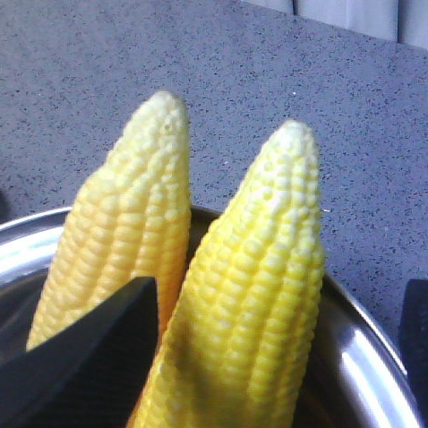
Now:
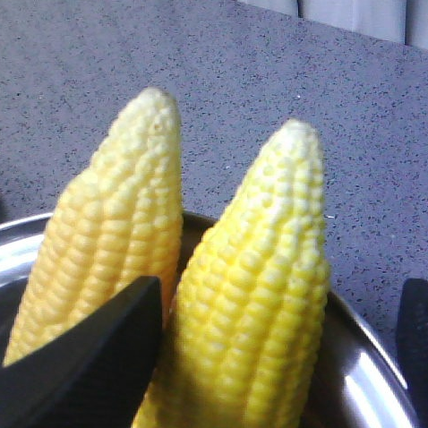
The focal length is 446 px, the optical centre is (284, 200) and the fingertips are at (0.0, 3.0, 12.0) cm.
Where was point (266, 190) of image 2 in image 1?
[267, 184]
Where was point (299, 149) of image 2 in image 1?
[296, 147]
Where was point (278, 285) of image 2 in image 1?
[278, 268]
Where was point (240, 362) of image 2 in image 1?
[245, 337]
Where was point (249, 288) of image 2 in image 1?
[252, 272]
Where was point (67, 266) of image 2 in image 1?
[86, 255]
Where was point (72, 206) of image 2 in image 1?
[90, 200]
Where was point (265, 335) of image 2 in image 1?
[267, 313]
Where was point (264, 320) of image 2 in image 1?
[266, 300]
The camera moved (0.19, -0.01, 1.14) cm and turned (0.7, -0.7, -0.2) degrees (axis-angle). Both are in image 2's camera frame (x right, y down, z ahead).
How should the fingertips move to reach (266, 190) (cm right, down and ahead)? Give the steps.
In image 1: (267, 184)
Lens distortion: small
Corrected for the turn = (267, 184) rotated by (-0.7, 0.7, 0.2) degrees = (273, 189)
Disparity in x = 273 − 266 = 7 px, too small to triangulate
Depth ≈ 10.9 cm
Right of the camera = (x − centre x) × depth / focal length = (266 − 284) × 10.9 / 446 = -0.4 cm
Down from the camera = (y − centre y) × depth / focal length = (190 − 200) × 10.9 / 446 = -0.2 cm
From the fingertips = (right, down, depth) − fingertips = (-0.4, -0.2, 10.9) − (0.0, 3.0, 12.0) = (-0.4, -3.2, -1.1) cm
Between the fingers? no
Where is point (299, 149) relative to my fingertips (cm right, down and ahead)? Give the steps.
In image 1: (296, 147)
Lens distortion: small
Corrected for the turn = (296, 147) rotated by (-0.7, 0.7, 0.2) degrees = (302, 153)
Disparity in y = 153 − 149 = 4 px, too small to triangulate
Depth ≈ 11.0 cm
Right of the camera = (x − centre x) × depth / focal length = (299 − 284) × 11.0 / 446 = 0.4 cm
Down from the camera = (y − centre y) × depth / focal length = (149 − 200) × 11.0 / 446 = -1.3 cm
From the fingertips = (right, down, depth) − fingertips = (0.4, -1.3, 11.0) − (0.0, 3.0, 12.0) = (0.4, -4.3, -1.0) cm
Between the fingers? no
